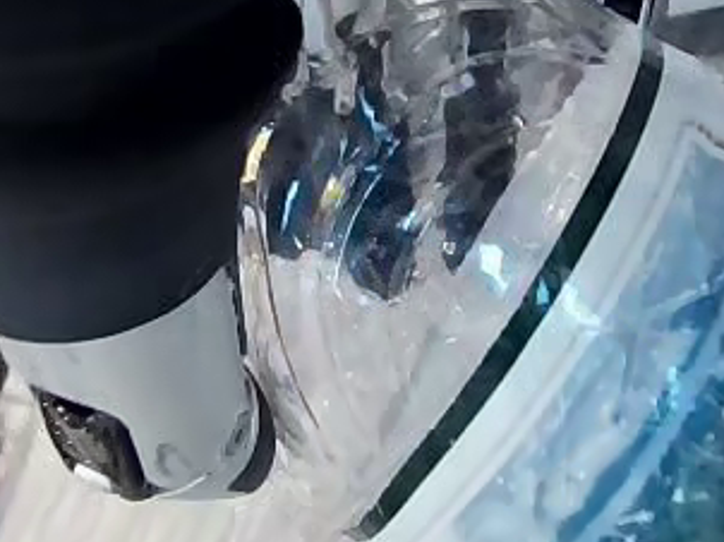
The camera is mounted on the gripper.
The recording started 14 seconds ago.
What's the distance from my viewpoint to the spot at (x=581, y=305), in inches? 3.1 inches
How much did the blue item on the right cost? I can't tell its price from the photo.
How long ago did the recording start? 14 seconds ago
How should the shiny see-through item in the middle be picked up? Grip it gently so that it doesn't get crushed or slip.
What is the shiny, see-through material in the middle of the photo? It looks like clear plastic.
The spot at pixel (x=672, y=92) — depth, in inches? 3.3 inches
